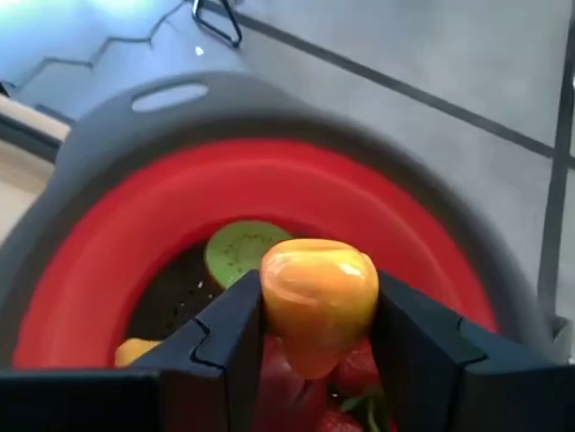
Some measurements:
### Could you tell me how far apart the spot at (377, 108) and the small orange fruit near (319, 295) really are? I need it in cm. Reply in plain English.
Straight line: 165.0 cm.

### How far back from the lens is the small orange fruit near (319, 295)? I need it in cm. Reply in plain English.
The camera is 8.7 cm from the small orange fruit near (319, 295).

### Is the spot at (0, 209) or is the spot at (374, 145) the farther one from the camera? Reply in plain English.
The spot at (0, 209) is the more distant one.

